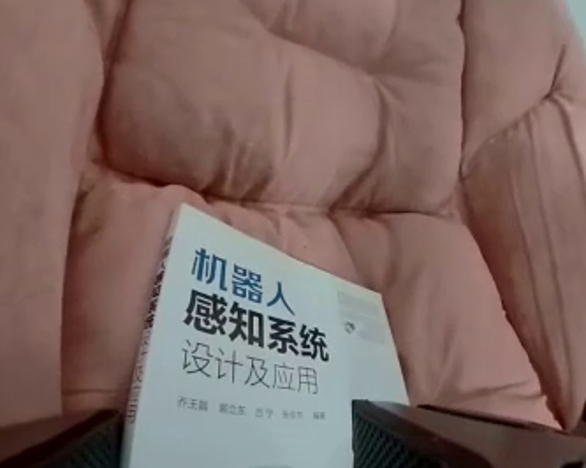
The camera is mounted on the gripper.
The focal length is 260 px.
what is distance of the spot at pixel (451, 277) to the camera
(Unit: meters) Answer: 0.235 meters
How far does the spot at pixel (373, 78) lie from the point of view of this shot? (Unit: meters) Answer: 0.246 meters
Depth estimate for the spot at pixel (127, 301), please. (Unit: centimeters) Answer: 9.2 centimeters
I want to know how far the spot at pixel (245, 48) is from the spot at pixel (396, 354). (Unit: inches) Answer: 9.9 inches
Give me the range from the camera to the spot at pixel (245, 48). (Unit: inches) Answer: 6.4 inches
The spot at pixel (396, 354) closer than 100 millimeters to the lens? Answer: no
